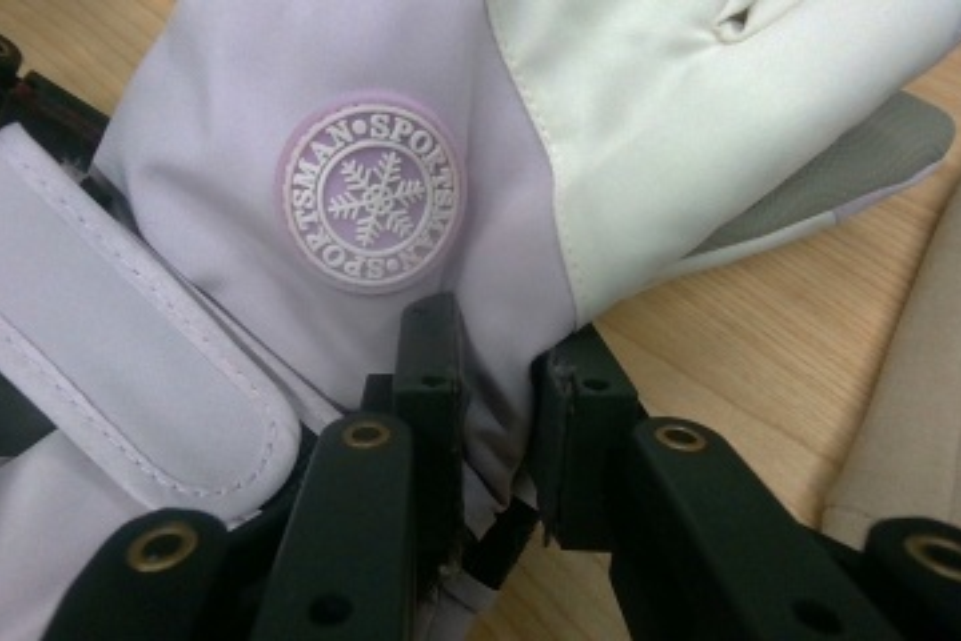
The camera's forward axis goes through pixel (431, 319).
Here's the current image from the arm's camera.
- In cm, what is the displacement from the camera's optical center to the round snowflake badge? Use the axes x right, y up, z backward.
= [-0.8, 1.7, -7.9]
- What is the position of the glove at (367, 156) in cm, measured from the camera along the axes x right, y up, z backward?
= [-0.9, 2.2, -7.8]
